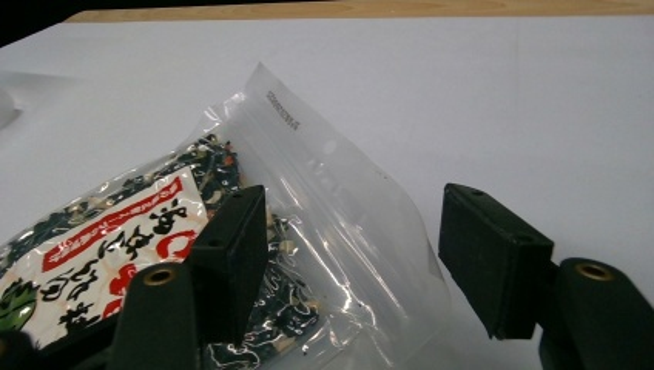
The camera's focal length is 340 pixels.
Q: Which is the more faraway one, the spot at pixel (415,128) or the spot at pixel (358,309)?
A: The spot at pixel (415,128).
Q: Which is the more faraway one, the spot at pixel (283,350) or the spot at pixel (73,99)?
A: The spot at pixel (73,99).
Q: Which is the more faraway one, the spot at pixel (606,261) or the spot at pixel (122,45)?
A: The spot at pixel (122,45).
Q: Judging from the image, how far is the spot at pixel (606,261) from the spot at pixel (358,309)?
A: 9.3 cm.
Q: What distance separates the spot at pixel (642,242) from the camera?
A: 12.3 cm.
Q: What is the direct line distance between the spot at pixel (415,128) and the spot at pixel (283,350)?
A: 13.3 cm.
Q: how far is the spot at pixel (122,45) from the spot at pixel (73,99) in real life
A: 9.8 cm.
